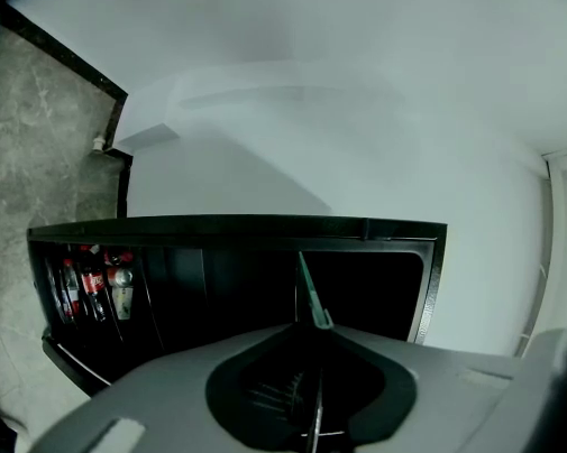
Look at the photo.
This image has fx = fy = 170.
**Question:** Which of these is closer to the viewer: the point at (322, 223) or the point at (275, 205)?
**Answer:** Closer: the point at (322, 223)

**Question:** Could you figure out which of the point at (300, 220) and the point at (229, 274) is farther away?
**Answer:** The point at (229, 274) is further.

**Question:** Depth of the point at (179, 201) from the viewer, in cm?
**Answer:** Around 64.4 centimeters.

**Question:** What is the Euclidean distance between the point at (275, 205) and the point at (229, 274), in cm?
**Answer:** My estimate is 27.5 centimeters.

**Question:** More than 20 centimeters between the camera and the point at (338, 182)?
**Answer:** yes

